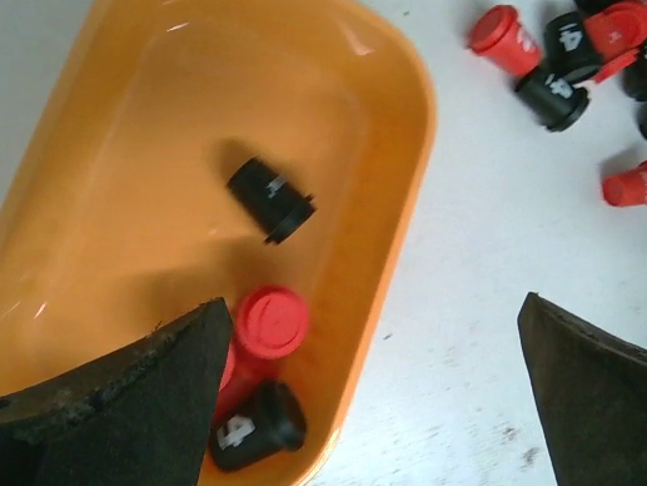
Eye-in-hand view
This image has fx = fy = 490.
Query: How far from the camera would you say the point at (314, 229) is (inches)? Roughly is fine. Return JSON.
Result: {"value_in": 11}
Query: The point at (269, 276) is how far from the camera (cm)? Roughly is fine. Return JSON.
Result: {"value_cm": 28}
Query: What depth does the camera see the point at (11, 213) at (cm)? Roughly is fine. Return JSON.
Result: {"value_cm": 19}
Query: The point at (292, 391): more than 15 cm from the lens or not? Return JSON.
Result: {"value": true}
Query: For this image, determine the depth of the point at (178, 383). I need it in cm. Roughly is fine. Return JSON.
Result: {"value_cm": 10}
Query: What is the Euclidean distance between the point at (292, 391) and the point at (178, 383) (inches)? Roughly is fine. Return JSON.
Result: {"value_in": 6}
